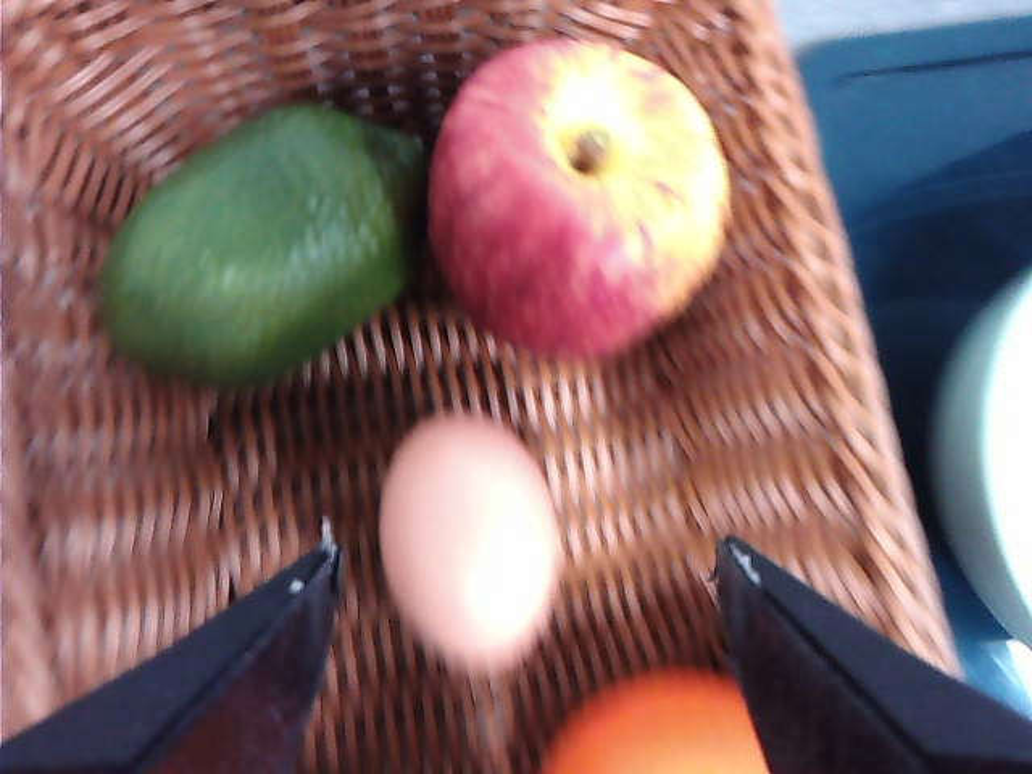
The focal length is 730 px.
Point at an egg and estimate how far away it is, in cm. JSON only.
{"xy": [471, 547], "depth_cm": 17.1}
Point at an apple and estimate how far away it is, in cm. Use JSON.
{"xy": [578, 170], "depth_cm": 15.4}
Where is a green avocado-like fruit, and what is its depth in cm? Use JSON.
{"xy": [281, 234], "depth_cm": 15.9}
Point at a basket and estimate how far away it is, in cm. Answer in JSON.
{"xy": [158, 495], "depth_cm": 18.2}
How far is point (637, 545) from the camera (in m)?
0.214
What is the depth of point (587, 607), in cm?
21.2
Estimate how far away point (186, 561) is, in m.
0.185
